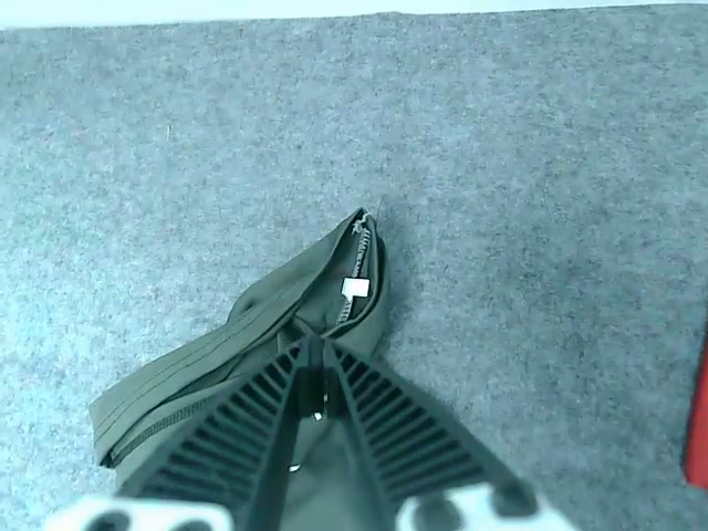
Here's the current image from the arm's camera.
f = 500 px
<question>Depth estimate for the small white tag seen at (354, 288), please. I need it in centimetres. No need to be exact. Reply in plain English.</question>
<answer>From the viewpoint of this photo, the small white tag seen at (354, 288) is 32 cm away.</answer>
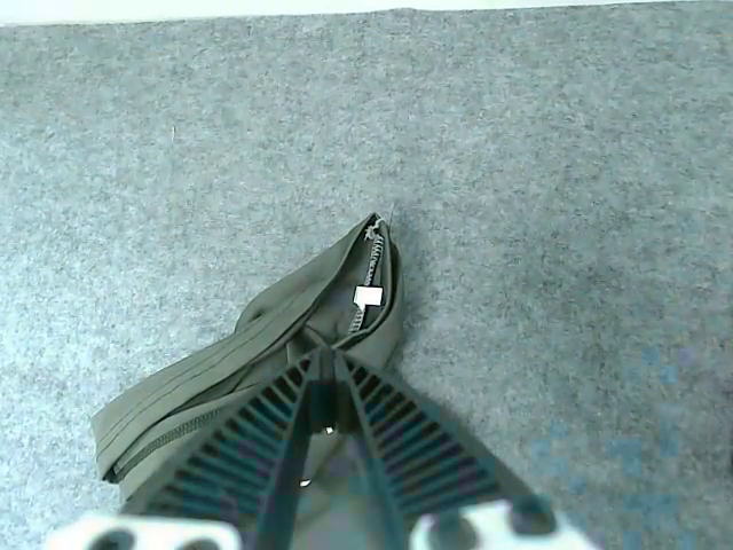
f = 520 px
<question>Depth estimate for point (163, 320), please. I need it in centimetres. No need to be exact. Reply in plain English.</question>
<answer>From the viewpoint of this photo, point (163, 320) is 37 cm away.</answer>
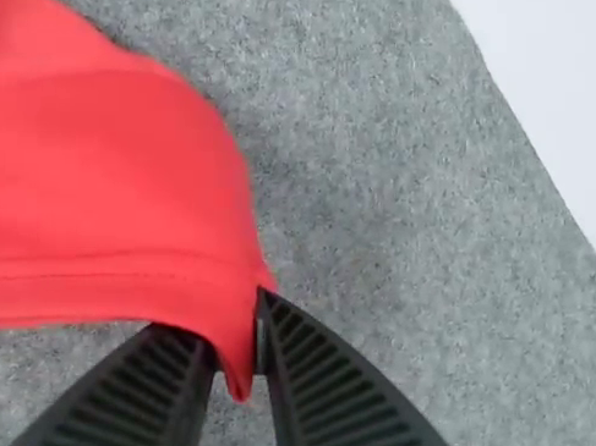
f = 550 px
<question>Depth estimate for point (430, 439), please. I need it in centimetres. No need to be exact. Reply in plain English.</question>
<answer>From the viewpoint of this photo, point (430, 439) is 9 cm away.</answer>
